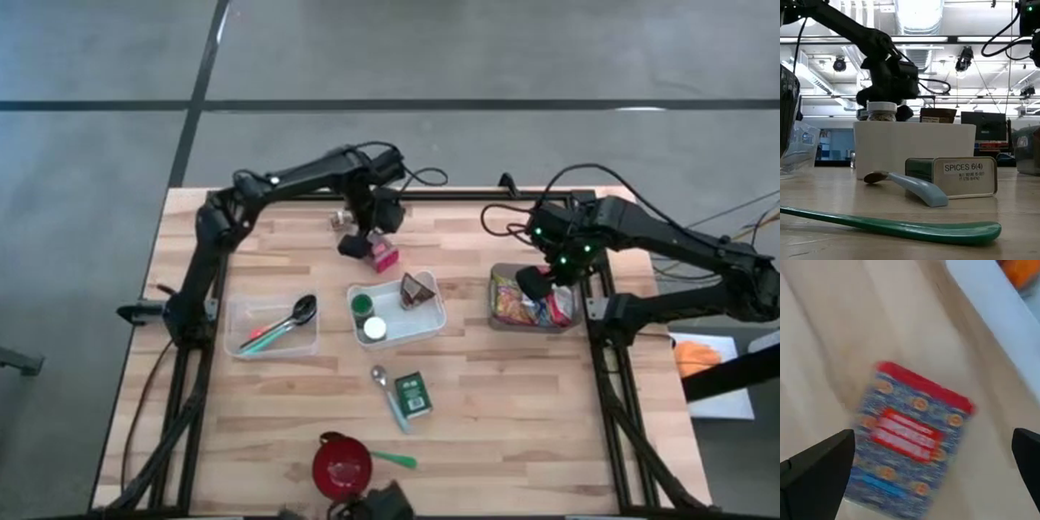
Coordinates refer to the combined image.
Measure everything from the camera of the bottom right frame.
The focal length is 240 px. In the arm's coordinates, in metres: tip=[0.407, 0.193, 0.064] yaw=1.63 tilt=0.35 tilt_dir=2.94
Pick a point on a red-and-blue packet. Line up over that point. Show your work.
Red-and-blue packet: pixel (910, 441)
Going straight down, the gripper lands at: (925, 429)
Offset right in the image ≈ -0.008 m
Offset up in the image ≈ -0.008 m
Image right, in the arm's axes = (cos(yaw), sin(yaw)) = (cos(1.63), sin(1.63)) = (-0.059, 0.998)
Image up, in the arm's axes = (-sin(yaw), cos(yaw)) = (-0.998, -0.059)
Move = offset right · image right + offset up · image up = -0.008 · (-0.059, 0.998) + (-0.008) · (-0.998, -0.059) = (0.008, -0.008) m
Goal = tip + move = (0.407, 0.193) + (0.008, -0.008) = (0.415, 0.185) m
Length of the move = √(0.008² + (-0.008)²) = 0.011 m
Lined up to begin with (within 0.02 m)? 0.011 < 0.02, so yes
